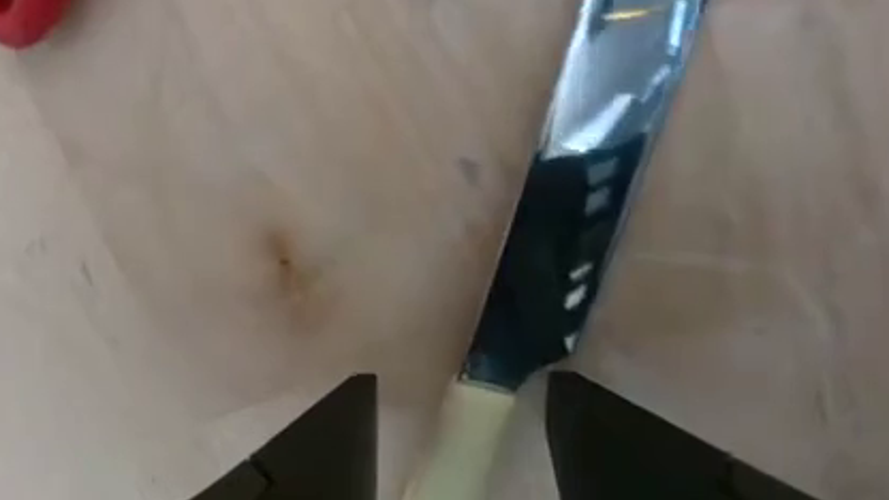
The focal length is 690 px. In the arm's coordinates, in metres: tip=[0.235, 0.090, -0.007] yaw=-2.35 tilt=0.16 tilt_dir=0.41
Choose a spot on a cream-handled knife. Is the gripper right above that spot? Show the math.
Cream-handled knife: pixel (565, 259)
Spot straight below the gripper: (465, 399)
Offset right in the image ≈ 0.014 m
Offset up in the image ≈ 0.023 m
Image right, in the arm's axes = (cos(yaw), sin(yaw)) = (cos(-2.35), sin(-2.35)) = (-0.703, -0.711)
Image up, in the arm's axes = (-sin(yaw), cos(yaw)) = (0.711, -0.703)
Move = offset right · image right + offset up · image up = 0.014 · (-0.703, -0.711) + 0.023 · (0.711, -0.703) = (0.007, -0.026) m
New position = tip + move = (0.235, 0.090) + (0.007, -0.026) = (0.242, 0.064) m
Length of the move = √(0.007² + (-0.026)²) = 0.027 m
Lined up (within 0.02 m)? 0.027 ≥ 0.02, so no
